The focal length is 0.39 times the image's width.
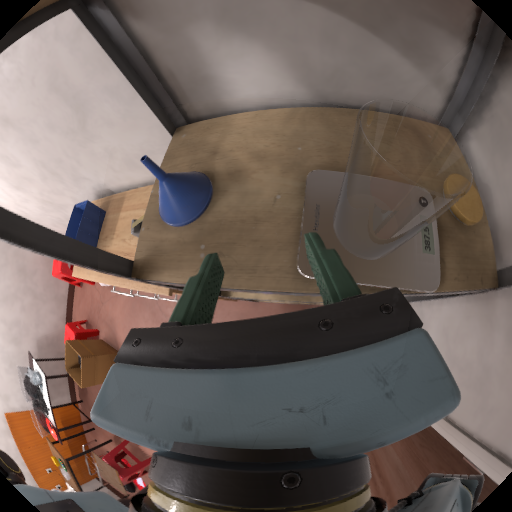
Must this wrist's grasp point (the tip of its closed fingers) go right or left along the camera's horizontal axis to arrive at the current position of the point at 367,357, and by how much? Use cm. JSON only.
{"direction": "right", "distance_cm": 2.4}

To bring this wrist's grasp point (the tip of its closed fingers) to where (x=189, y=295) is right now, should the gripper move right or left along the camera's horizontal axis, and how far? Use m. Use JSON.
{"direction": "left", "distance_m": 0.043}

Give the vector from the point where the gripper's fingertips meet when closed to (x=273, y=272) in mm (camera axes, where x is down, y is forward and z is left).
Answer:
(24, 125, -19)

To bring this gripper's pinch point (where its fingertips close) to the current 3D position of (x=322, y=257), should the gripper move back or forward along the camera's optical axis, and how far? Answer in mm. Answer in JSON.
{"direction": "back", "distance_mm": 44}

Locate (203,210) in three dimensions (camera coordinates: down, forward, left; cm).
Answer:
(-7.6, 32.5, 8.8)

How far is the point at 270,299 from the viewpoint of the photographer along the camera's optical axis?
72.8 cm

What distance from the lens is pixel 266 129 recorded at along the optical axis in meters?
0.352

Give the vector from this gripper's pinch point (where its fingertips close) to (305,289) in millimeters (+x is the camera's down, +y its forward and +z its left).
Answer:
(46, 110, -62)

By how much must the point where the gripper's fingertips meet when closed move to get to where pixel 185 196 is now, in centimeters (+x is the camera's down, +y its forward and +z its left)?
(-9.5, 15.0, 11.9)

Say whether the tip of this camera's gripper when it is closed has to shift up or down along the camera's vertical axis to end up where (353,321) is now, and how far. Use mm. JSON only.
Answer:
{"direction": "down", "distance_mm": 21}

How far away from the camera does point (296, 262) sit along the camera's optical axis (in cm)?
27.4

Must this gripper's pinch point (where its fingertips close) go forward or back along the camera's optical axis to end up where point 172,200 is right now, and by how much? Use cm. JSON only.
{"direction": "forward", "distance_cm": 14.6}

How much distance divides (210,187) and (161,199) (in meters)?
0.087

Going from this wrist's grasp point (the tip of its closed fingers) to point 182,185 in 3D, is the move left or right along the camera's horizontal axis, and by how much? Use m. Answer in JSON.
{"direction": "left", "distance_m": 0.123}

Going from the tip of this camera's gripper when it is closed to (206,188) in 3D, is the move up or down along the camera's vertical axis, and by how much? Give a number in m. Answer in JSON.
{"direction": "up", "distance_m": 0.114}

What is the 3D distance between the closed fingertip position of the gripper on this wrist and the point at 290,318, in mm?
93

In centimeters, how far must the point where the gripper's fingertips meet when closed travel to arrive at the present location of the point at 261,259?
13.4

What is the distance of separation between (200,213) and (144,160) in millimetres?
129

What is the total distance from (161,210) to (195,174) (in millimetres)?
88

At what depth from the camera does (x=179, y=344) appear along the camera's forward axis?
0.062 metres
